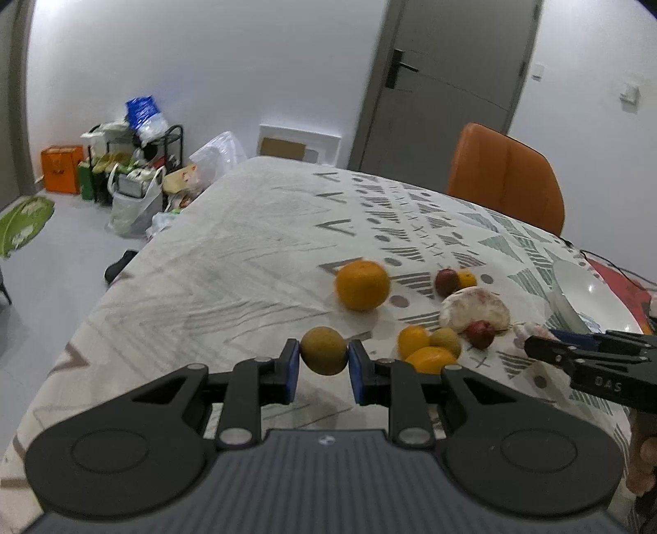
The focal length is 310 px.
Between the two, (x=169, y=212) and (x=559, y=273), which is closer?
(x=559, y=273)

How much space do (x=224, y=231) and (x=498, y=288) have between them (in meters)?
0.31

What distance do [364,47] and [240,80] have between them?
2.314 feet

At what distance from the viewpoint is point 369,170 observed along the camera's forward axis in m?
1.72

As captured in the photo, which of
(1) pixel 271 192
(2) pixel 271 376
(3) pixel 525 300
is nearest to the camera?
(2) pixel 271 376

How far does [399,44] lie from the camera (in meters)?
1.26

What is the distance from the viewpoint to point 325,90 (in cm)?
145.4

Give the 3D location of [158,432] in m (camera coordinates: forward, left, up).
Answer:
(0.055, 0.038, -0.036)

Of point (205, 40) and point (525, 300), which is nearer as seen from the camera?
point (525, 300)

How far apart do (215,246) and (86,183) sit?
2047 millimetres

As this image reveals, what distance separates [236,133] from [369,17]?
1.01m

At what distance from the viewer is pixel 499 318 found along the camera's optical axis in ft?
0.86

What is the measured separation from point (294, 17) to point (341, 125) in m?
0.70

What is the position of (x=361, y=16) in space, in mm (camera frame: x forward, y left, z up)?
(1179, -190, 1366)

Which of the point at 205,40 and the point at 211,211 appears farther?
the point at 205,40

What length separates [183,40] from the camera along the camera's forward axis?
1225mm

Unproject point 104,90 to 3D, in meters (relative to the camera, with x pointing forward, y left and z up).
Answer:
(1.336, 1.465, 1.214)

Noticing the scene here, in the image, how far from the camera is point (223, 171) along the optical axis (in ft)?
4.87

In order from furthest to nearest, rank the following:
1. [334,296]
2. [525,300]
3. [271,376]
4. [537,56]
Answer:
[537,56]
[525,300]
[334,296]
[271,376]

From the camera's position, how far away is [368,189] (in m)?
0.47

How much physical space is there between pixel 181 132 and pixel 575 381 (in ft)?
6.42

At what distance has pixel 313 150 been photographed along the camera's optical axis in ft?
5.38

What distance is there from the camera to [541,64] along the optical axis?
3.587 feet
